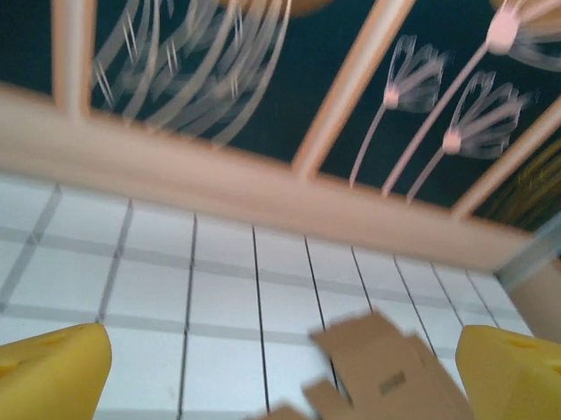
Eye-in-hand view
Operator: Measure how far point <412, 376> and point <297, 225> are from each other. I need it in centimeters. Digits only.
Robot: 30.6
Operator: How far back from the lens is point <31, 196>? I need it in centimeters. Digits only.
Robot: 47.9
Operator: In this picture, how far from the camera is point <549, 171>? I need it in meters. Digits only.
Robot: 0.654
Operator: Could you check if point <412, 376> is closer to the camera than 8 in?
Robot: No.
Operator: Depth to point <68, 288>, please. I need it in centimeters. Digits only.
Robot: 41.0
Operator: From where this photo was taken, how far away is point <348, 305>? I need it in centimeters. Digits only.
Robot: 56.7
